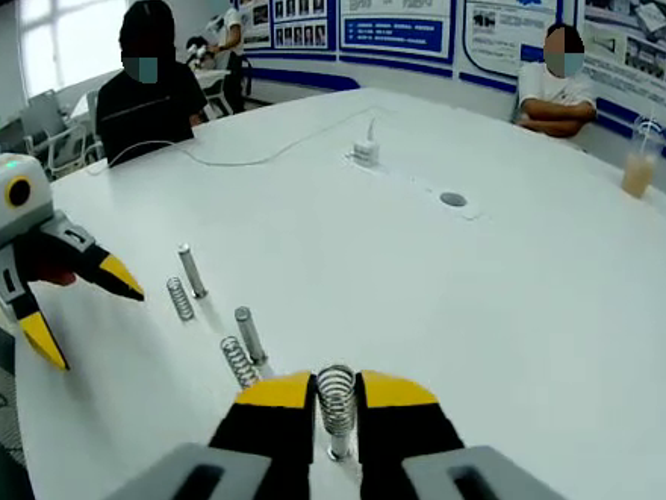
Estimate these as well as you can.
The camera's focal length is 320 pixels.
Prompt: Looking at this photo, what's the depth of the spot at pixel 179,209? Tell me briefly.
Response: Roughly 16.8 in.

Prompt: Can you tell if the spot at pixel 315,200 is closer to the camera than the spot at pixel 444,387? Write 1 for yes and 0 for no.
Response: 0

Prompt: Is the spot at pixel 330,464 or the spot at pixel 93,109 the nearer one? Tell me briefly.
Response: It's the spot at pixel 330,464.

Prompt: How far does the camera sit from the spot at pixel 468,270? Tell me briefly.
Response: Looks like 12.6 in.

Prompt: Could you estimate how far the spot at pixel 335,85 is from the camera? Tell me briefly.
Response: Somewhere near 111.2 in.

